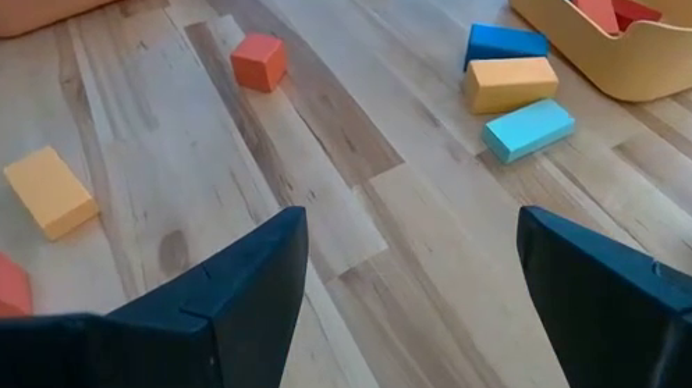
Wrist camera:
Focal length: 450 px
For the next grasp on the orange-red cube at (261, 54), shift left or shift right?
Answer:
Left.
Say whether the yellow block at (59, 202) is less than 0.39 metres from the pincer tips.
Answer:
Yes.
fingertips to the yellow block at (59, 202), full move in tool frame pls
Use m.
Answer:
0.196 metres left, 0.066 metres down, 0.137 metres forward.
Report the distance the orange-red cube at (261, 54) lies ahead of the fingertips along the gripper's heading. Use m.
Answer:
Approx. 0.240 metres.
